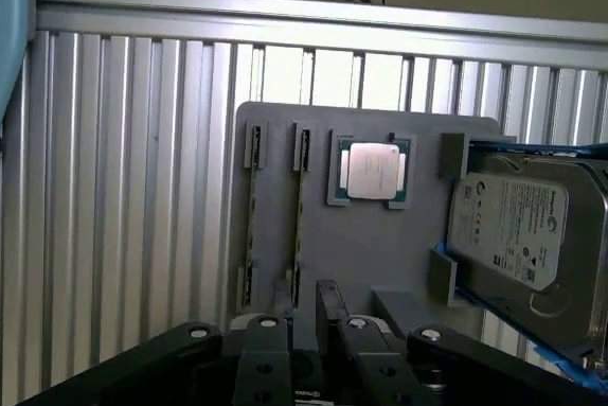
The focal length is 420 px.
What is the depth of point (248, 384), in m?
0.078
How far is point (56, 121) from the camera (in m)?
0.330
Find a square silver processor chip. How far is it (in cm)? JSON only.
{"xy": [373, 161], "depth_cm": 31.4}
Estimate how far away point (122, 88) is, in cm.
32.7
